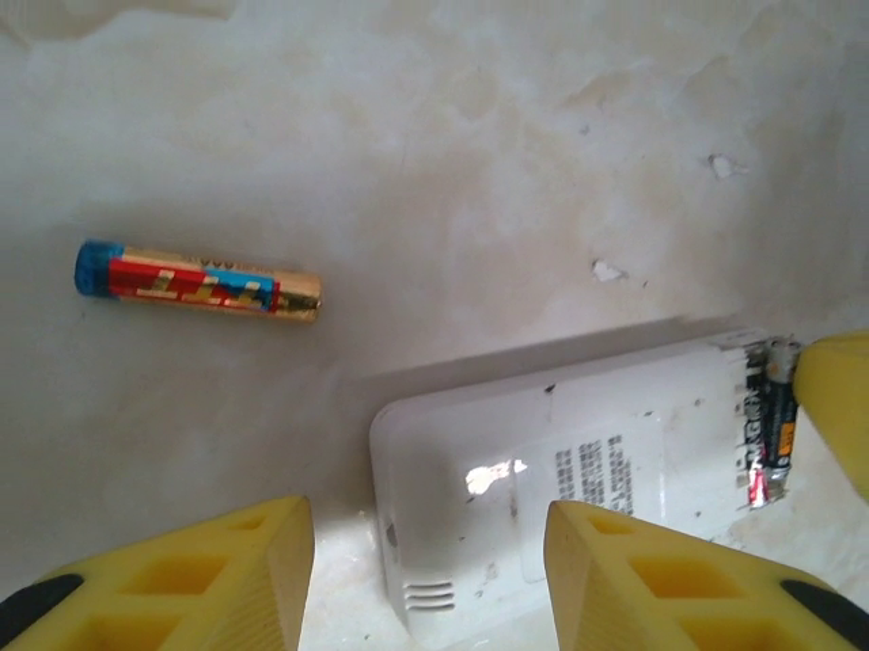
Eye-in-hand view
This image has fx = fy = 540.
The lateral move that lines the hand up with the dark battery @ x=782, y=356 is 0.095 m right.
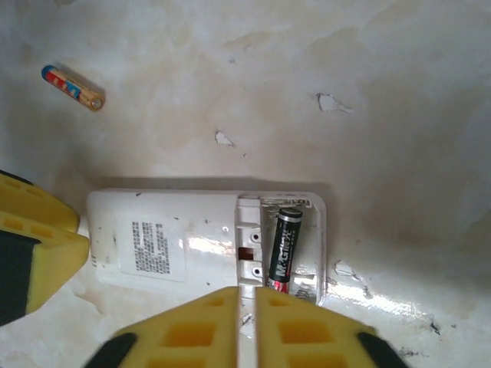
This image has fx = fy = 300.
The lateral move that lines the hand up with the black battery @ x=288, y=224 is 0.017 m right.
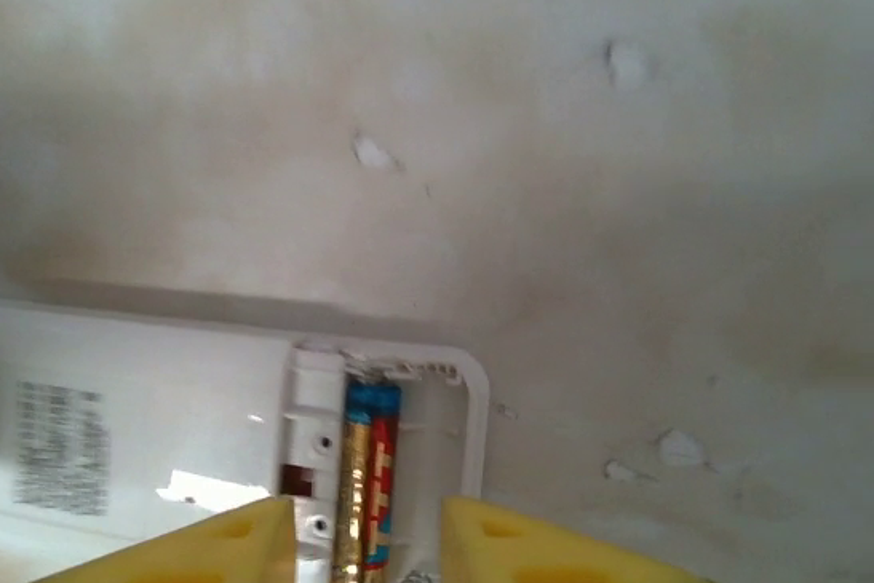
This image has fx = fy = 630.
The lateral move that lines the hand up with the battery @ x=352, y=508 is 0.003 m left.
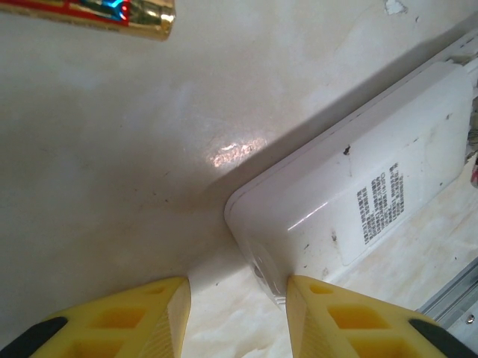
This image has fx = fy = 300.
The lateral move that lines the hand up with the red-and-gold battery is 0.018 m left.
